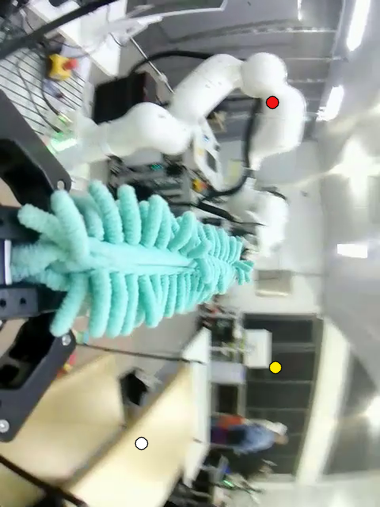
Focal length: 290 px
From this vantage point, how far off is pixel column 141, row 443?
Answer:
Maybe 0.3 metres.
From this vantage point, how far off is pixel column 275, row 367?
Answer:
6.3 metres from the camera.
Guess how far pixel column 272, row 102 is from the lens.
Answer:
Somewhere near 0.7 metres.
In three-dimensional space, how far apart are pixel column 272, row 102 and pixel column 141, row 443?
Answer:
Roughly 0.8 metres in a straight line.
